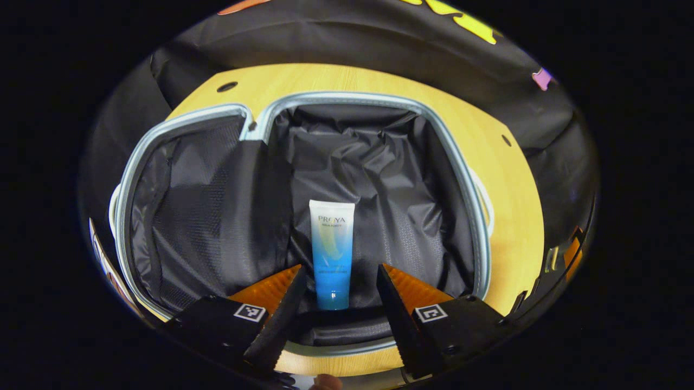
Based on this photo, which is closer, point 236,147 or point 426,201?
point 236,147

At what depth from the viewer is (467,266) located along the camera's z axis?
143mm

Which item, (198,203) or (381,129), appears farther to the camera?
(381,129)

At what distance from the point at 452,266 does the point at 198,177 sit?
31.4 cm

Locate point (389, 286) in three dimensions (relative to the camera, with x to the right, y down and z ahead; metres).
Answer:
(0.030, 0.069, 0.104)

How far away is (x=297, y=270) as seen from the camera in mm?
131

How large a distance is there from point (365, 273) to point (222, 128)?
258 millimetres

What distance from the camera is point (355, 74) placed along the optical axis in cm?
31.1

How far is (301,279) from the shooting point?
0.132 meters

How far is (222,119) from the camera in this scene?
155mm

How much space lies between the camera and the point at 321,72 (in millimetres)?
297

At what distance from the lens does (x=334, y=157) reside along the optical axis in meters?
0.212

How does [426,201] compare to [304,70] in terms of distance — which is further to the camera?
[304,70]

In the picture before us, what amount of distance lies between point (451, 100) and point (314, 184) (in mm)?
480

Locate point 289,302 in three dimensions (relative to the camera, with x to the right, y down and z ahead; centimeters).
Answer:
(-3.6, 7.6, 9.0)

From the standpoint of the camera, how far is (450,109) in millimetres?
327

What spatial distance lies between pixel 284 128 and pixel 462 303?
0.243 metres
